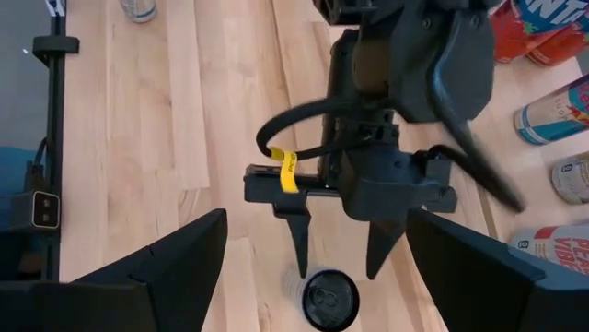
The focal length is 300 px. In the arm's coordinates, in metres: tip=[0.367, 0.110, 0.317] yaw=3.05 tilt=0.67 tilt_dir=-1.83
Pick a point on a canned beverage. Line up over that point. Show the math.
Canned beverage: pixel (324, 295)
Where the gripper would land: (268, 248)
Offset right in the picture ≈ 0.042 m
Offset up in the picture ≈ -0.046 m
Picture right, in the arm's axes = (cos(yaw), sin(yaw)) = (cos(3.05), sin(3.05)) = (-0.996, 0.091)
Picture up, in the arm's axes = (-sin(yaw), cos(yaw)) = (-0.091, -0.996)
Move = offset right × picture right + offset up × picture up = 0.042 × (-0.996, 0.091) + (-0.046) × (-0.091, -0.996) = (-0.038, 0.050) m
Target = tip + move = (0.367, 0.110) + (-0.038, 0.050) = (0.329, 0.160) m
Distance to move = √((-0.038)² + 0.050²) = 0.063 m
Lined up to begin with (within 0.02 m)? 0.063 ≥ 0.02, so no
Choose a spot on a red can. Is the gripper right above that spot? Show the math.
Red can: pixel (567, 42)
Where the gripper would land: (268, 248)
Offset right in the picture ≈ 0.340 m
Offset up in the picture ≈ 0.232 m
Picture right, in the arm's axes = (cos(yaw), sin(yaw)) = (cos(3.05), sin(3.05)) = (-0.996, 0.091)
Picture up, in the arm's axes = (-sin(yaw), cos(yaw)) = (-0.091, -0.996)
Move = offset right × picture right + offset up × picture up = 0.340 × (-0.996, 0.091) + 0.232 × (-0.091, -0.996) = (-0.360, -0.200) m
Target = tip + move = (0.367, 0.110) + (-0.360, -0.200) = (0.007, -0.090) m
Distance to move = √((-0.360)² + (-0.200)²) = 0.412 m
Lined up (within 0.02 m)? 0.412 ≥ 0.02, so no
